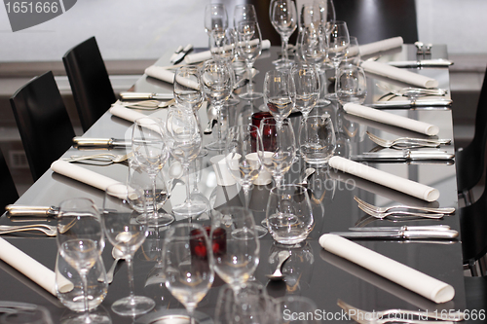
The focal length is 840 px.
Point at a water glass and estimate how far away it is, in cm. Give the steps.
Location: (289, 214)
Edges: (288, 185), (290, 243)
Apparent span = √((290 - 288)² + (243 - 185)²) = 58 px
Actual span ≈ 10.1 cm
Distance from the camera = focal length · actual span / apparent span = 840 · 10.1 / 58 = 146.3 cm
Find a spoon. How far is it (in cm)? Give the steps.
Location: (112, 269)
Edges: (108, 282), (118, 249)
Apparent span = √((118 - 108)² + (282 - 249)²) = 34 px
Actual span ≈ 5.9 cm
Distance from the camera = focal length · actual span / apparent span = 840 · 5.9 / 34 = 145.8 cm
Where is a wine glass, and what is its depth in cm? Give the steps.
Location: (126, 239)
Edges: (120, 184), (134, 315)
Apparent span = √((134 - 120)² + (315 - 184)²) = 132 px
Actual span ≈ 20.8 cm
Distance from the camera = focal length · actual span / apparent span = 840 · 20.8 / 132 = 132.4 cm
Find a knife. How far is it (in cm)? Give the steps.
Location: (399, 234)
Edges: (330, 233), (457, 234)
Apparent span = √((457 - 330)² + (234 - 233)²) = 127 px
Actual span ≈ 22.1 cm
Distance from the camera = focal length · actual span / apparent span = 840 · 22.1 / 127 = 146.2 cm
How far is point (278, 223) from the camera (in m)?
1.452
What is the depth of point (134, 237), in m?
1.308
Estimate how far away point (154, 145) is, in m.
1.587
